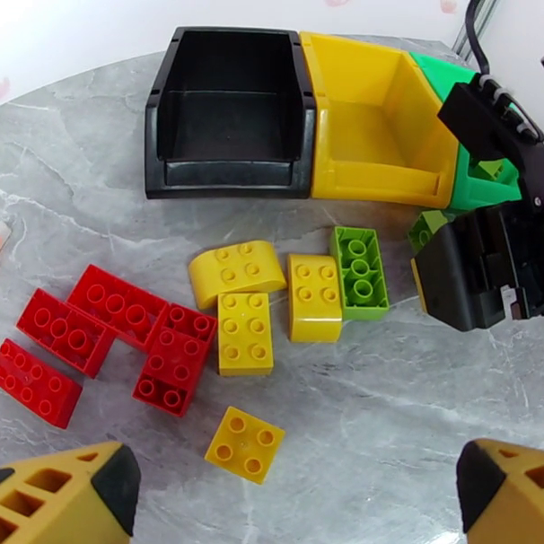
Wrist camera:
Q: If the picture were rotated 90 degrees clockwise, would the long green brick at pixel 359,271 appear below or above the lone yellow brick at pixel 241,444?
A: below
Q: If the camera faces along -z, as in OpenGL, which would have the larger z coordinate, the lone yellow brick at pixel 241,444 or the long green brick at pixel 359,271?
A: the lone yellow brick
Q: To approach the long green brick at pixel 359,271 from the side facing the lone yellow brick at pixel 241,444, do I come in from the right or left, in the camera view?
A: left
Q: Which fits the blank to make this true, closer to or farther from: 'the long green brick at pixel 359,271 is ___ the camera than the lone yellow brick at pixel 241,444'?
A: farther from
